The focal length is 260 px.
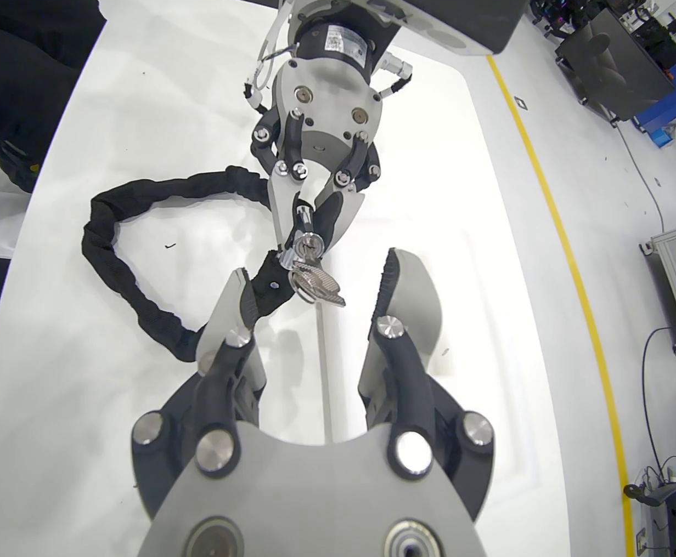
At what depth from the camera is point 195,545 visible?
0.139ft

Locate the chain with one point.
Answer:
[126, 278]

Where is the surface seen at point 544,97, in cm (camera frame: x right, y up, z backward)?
(176.4, 153.6, -210.3)

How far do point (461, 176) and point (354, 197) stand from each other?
12.73 inches

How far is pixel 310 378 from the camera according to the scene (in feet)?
0.845

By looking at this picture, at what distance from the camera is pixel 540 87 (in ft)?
7.039

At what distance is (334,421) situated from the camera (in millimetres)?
237

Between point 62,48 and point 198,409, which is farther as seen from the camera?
point 62,48

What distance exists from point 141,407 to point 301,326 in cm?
15.1

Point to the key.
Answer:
(316,282)

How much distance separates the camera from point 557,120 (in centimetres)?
206.0

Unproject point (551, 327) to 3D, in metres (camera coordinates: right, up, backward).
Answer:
(1.069, -0.246, -1.312)

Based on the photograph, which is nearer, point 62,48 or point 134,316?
point 134,316

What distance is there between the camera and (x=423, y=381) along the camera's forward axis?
0.074m

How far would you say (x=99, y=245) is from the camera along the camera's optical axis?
0.679ft

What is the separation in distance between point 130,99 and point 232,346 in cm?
35.6

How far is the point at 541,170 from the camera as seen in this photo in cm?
169.4

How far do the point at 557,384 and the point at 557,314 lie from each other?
35.3cm

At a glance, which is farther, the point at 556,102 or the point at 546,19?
the point at 546,19
